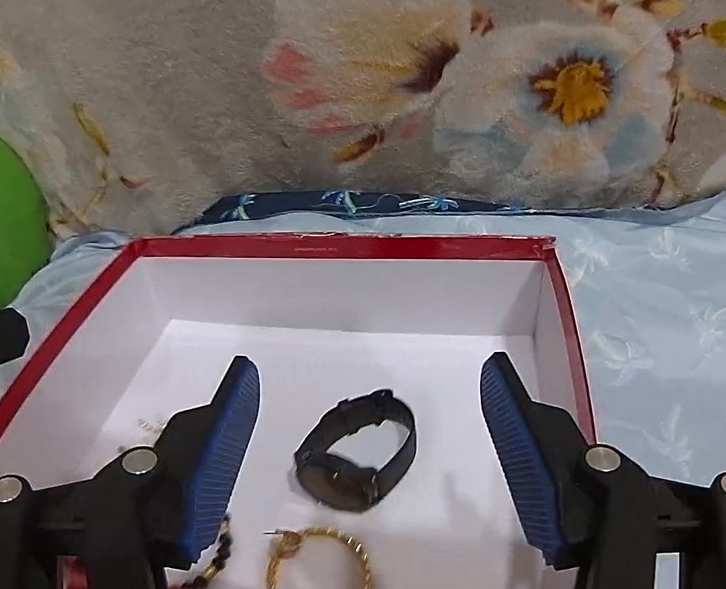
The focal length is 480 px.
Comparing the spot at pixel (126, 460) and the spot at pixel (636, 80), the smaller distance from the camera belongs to the spot at pixel (126, 460).
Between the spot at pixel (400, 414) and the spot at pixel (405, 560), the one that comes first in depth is the spot at pixel (405, 560).
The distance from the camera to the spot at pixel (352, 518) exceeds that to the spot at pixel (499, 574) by 0.040 m.
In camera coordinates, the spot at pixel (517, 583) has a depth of 0.215 m.
